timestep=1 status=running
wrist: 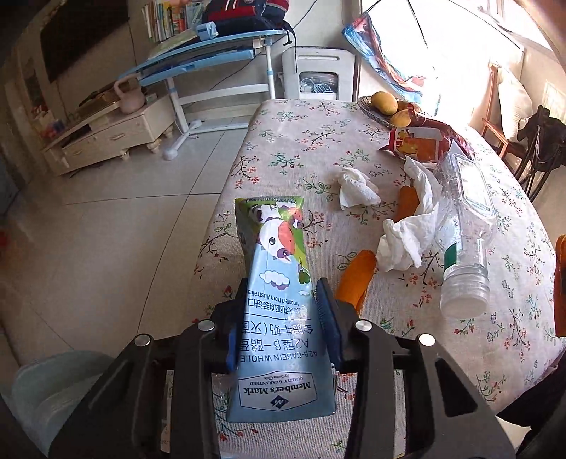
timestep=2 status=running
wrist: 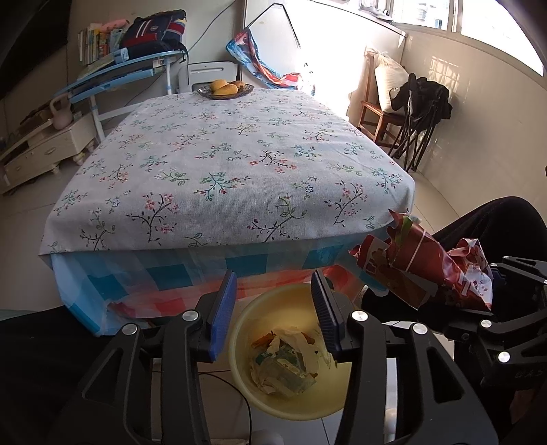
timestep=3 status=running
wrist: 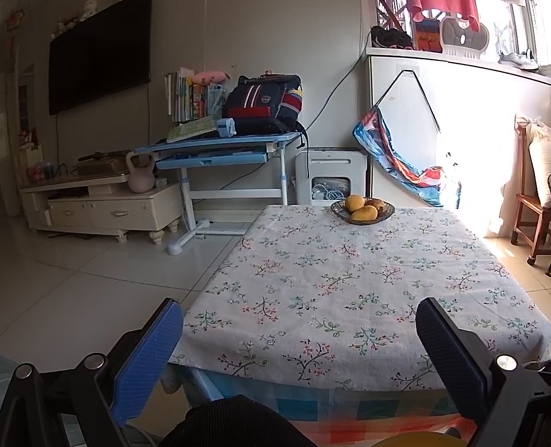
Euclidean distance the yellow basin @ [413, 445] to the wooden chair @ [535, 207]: 53 inches
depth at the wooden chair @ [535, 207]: 40 inches
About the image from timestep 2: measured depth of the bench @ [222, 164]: 9 inches
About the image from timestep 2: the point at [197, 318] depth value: 3 inches
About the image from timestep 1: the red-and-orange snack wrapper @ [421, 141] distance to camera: 8 inches
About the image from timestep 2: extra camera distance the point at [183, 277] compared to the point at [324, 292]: 7 inches
